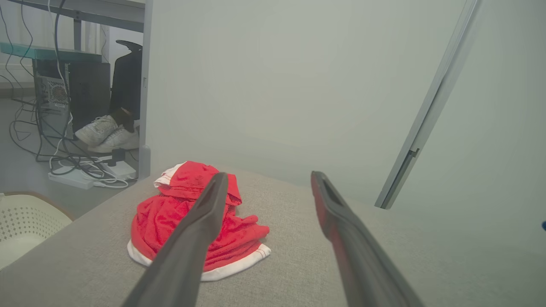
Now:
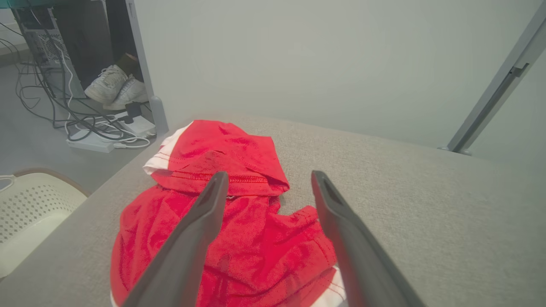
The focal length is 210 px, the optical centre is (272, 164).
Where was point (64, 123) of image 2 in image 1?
[49, 157]
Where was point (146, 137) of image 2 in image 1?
[126, 180]
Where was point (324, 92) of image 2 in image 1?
[282, 156]
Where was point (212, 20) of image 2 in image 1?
[205, 98]
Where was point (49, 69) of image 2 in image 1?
[47, 109]
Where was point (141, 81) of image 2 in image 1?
[132, 131]
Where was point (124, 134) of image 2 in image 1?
[105, 175]
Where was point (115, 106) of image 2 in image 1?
[100, 149]
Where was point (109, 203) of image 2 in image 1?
[121, 206]
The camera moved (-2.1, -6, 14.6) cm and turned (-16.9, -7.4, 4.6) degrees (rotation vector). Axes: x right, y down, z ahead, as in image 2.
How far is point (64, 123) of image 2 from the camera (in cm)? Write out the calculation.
Match in image 1: (49, 157)
Lens distortion: too large to triangulate
Depth ≈ 97.3 cm
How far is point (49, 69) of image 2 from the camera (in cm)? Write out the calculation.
Match in image 1: (47, 109)
Lens distortion: too large to triangulate
Depth ≈ 94.0 cm
